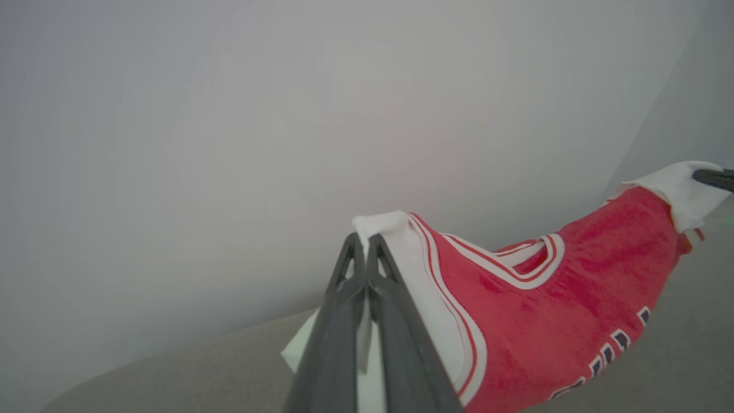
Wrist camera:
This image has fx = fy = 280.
From where the picture was taken, the spot at (522, 70) is about 0.367m away.
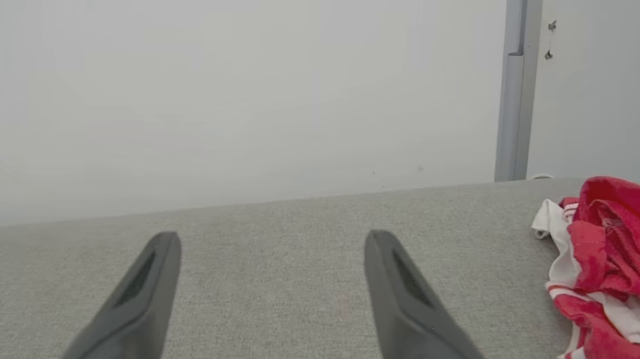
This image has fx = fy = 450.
From where the picture was taken, the spot at (216, 80) is about 0.617m away.
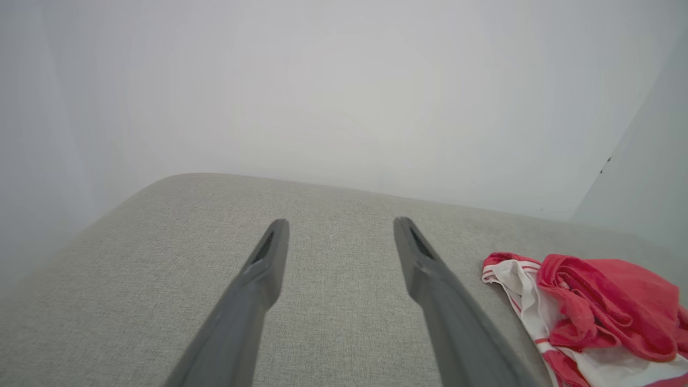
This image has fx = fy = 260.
From where the picture was taken, the spot at (598, 186) is about 0.729m away.
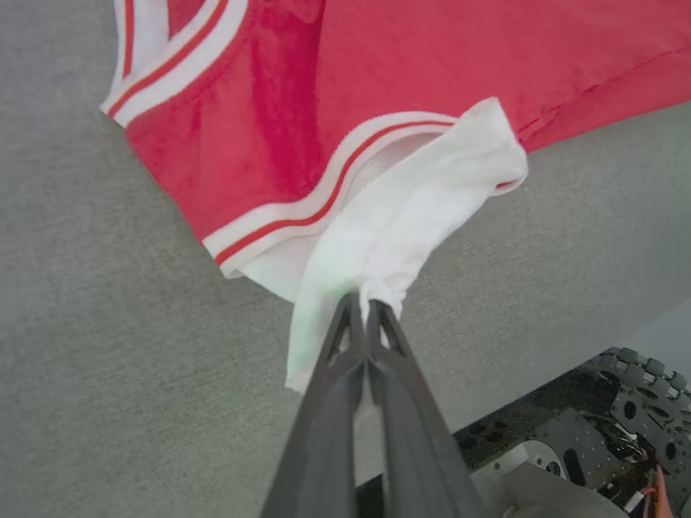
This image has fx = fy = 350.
From where the picture was taken, the spot at (312, 189) is about 0.157m away.
